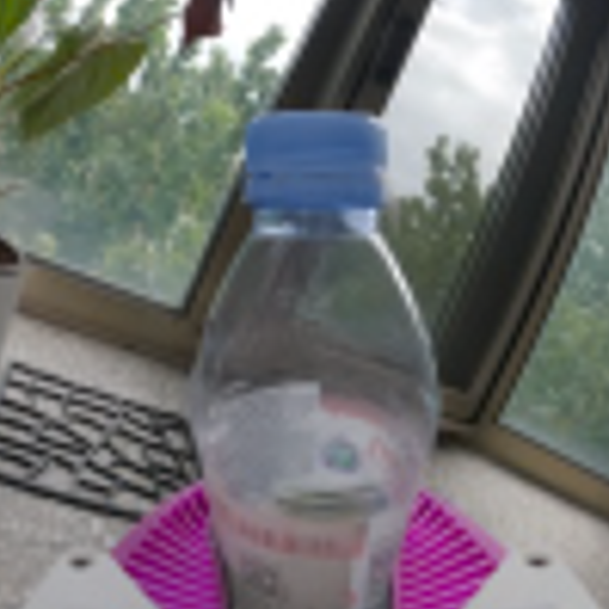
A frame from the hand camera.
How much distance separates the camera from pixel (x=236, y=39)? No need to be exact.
30 in
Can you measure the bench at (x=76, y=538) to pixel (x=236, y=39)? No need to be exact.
29 in
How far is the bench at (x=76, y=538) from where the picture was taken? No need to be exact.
14 in
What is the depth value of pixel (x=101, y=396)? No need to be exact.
24 in
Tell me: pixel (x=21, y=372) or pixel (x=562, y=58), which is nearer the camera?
pixel (x=21, y=372)
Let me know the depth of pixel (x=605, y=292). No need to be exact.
41 in
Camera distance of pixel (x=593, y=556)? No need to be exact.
28 in
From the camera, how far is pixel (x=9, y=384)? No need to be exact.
21 in
